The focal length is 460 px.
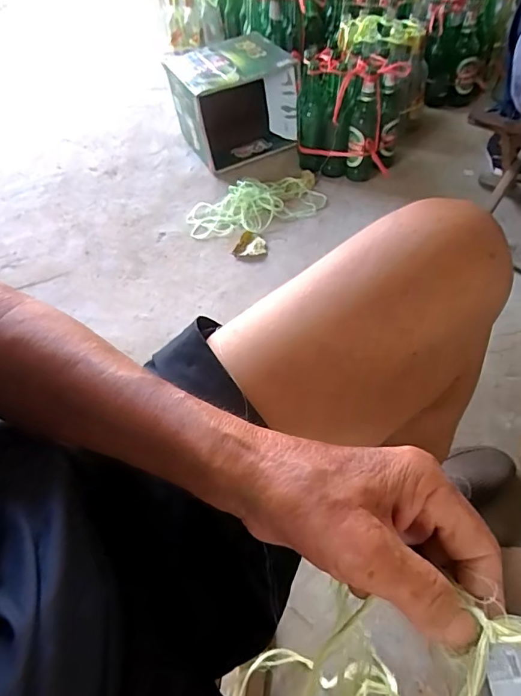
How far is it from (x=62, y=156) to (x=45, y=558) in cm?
176.0

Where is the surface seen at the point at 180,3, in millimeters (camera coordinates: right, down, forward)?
(-336, -1442, 1943)

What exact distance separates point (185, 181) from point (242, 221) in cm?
34.9

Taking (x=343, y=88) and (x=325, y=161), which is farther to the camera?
(x=325, y=161)

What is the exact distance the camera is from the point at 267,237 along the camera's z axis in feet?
3.942

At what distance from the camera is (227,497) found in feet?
0.795

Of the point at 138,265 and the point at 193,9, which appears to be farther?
the point at 193,9

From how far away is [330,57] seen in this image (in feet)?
4.040

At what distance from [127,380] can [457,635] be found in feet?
0.667

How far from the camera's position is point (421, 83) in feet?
4.676

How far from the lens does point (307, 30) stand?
5.827 feet

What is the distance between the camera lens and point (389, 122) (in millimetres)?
1291

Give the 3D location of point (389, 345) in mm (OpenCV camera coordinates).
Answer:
(93, -2, 335)

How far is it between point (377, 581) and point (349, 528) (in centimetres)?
2.4

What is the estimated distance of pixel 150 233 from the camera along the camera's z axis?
1270mm

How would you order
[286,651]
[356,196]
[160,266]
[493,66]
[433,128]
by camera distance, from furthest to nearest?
[493,66], [433,128], [356,196], [160,266], [286,651]

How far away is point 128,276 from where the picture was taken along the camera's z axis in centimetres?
116.7

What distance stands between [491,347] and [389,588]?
855 millimetres

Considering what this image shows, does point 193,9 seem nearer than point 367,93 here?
No

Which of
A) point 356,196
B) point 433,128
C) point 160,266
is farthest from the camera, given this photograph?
point 433,128

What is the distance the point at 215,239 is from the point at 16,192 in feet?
2.456

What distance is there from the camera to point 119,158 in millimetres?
1569

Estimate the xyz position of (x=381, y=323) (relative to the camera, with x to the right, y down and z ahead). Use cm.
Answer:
(8.5, -1.7, 32.7)
